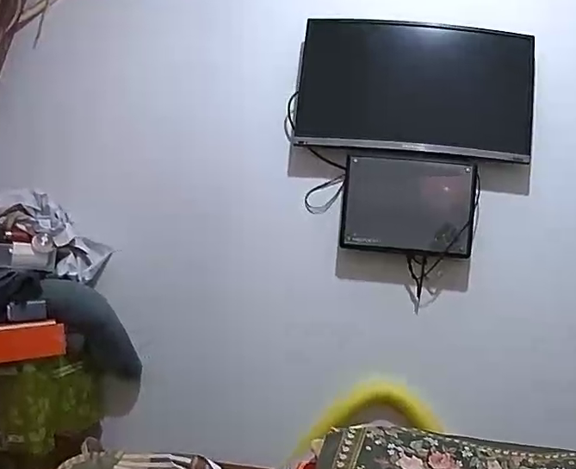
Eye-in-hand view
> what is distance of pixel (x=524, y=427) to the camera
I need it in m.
1.504m.
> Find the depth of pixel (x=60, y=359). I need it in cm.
151.0cm.
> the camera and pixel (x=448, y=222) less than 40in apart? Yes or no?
No.
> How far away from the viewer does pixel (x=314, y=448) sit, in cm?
83.8cm.
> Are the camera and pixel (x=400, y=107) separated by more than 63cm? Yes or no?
Yes.
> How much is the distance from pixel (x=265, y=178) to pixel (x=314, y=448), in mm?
1026mm.
